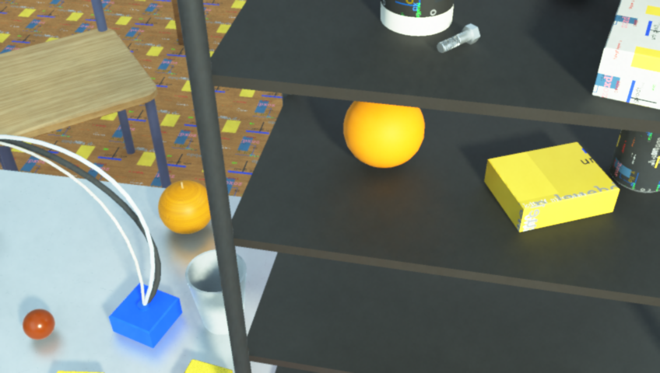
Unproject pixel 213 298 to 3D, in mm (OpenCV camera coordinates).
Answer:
(-143, 138, 921)

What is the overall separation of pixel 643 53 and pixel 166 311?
0.686m

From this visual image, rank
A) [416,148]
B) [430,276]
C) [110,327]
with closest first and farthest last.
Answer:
[416,148]
[430,276]
[110,327]

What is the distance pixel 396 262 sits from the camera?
2.031 ft

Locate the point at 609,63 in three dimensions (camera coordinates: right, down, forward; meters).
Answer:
(0.182, -0.081, 0.491)

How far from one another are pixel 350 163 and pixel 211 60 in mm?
210

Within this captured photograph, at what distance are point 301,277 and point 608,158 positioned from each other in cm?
34.0

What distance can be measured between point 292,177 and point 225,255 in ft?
0.340

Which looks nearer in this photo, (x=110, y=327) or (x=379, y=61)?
(x=379, y=61)

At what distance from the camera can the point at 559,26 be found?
58.4 cm

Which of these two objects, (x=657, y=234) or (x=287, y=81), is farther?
(x=657, y=234)

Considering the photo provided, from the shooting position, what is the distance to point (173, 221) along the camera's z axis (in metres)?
1.084

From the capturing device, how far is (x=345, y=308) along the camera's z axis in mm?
791

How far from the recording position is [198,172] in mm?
2439

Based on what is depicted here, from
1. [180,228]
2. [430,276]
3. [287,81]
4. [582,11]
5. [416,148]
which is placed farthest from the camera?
[180,228]

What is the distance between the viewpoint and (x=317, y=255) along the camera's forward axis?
633mm

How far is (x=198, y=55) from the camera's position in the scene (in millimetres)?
518

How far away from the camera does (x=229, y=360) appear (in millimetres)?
950

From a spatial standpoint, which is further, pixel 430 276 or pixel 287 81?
pixel 430 276

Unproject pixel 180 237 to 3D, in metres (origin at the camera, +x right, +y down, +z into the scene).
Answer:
(-0.223, 0.076, 1.122)

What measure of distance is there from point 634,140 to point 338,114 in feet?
0.942

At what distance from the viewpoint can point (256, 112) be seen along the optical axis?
2.697 metres

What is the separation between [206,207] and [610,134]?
582mm
